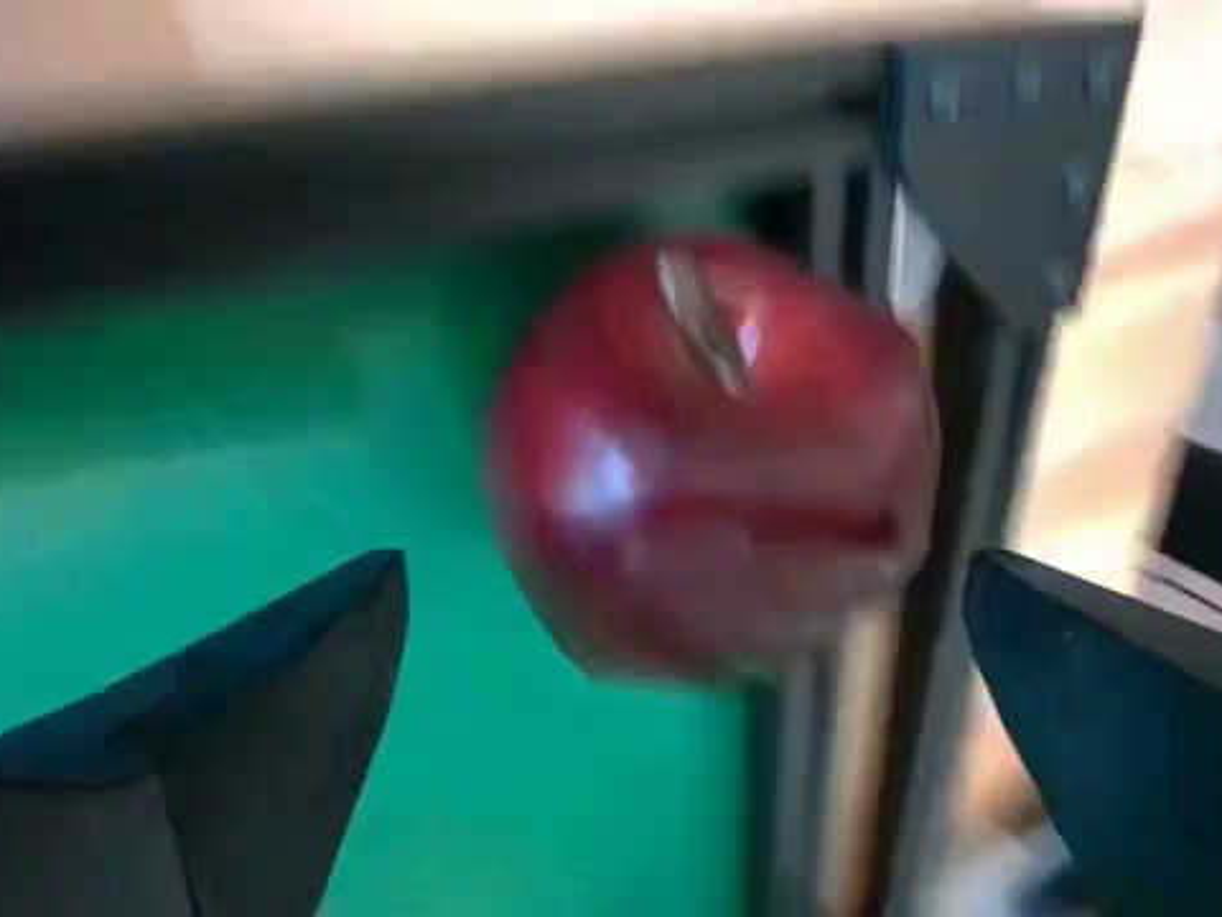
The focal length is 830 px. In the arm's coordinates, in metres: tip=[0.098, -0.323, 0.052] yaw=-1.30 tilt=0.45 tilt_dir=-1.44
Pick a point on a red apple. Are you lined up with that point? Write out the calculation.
Red apple: pixel (709, 459)
Spot straight below the gripper: (681, 568)
Gap right in the image ≈ 0.005 m
Gap up in the image ≈ 0.015 m
Image right, in the arm's axes = (cos(yaw), sin(yaw)) = (cos(-1.30), sin(-1.30)) = (0.267, -0.964)
Image up, in the arm's axes = (-sin(yaw), cos(yaw)) = (0.964, 0.267)
Move = gap right · image right + gap up · image up = 0.005 · (0.267, -0.964) + 0.015 · (0.964, 0.267) = (0.016, -0.001) m
Target = tip + move = (0.098, -0.323) + (0.016, -0.001) = (0.114, -0.324) m
Distance to move = √(0.016² + (-0.001)²) = 0.016 m
Lined up (within 0.02 m)? 0.016 < 0.02, so yes
